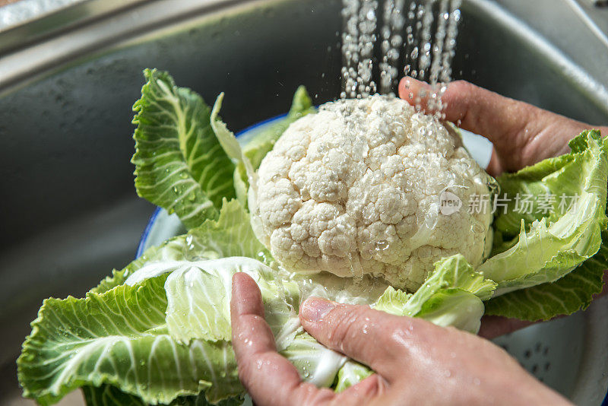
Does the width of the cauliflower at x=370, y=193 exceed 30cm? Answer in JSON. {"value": false}
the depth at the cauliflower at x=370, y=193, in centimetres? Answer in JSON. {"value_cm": 49.9}
